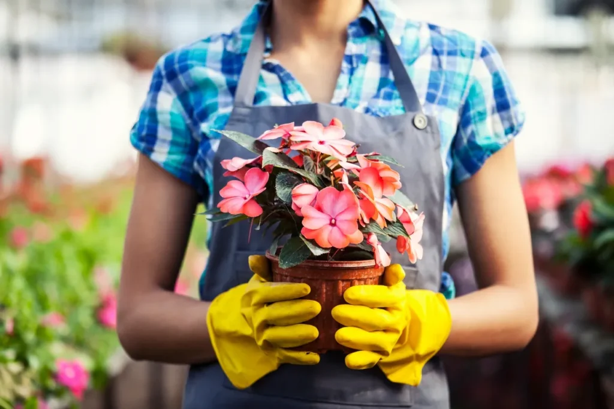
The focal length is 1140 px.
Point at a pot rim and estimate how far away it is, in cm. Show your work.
Pixel: (330, 263)
Edge pixels: (267, 257), (374, 266)
Apparent span = sqrt((374 - 267)^2 + (266 - 257)^2) = 107 px
Actual span: about 11.4 cm
Depth = focal length * actual span / apparent span = 1140 * 11.4 / 107 = 121.5 cm
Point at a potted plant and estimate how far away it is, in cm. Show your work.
Pixel: (320, 211)
Edge pixels: (235, 132), (381, 281)
Apparent span = sqrt((381 - 235)^2 + (281 - 132)^2) = 209 px
Actual span: about 21.9 cm
Depth = focal length * actual span / apparent span = 1140 * 21.9 / 209 = 119.5 cm
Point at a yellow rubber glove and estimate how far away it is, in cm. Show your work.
Pixel: (261, 326)
Edge pixels: (228, 377), (290, 282)
Apparent span = sqrt((290 - 228)^2 + (377 - 282)^2) = 113 px
Actual span: about 12.8 cm
Depth = focal length * actual span / apparent span = 1140 * 12.8 / 113 = 129.1 cm
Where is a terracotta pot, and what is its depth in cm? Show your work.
Pixel: (327, 290)
Edge pixels: (310, 351), (335, 261)
Apparent span = sqrt((335 - 310)^2 + (351 - 261)^2) = 93 px
Actual span: about 10.0 cm
Depth = focal length * actual span / apparent span = 1140 * 10.0 / 93 = 122.6 cm
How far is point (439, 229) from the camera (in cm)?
139.1
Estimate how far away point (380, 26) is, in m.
1.457
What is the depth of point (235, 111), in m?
1.396
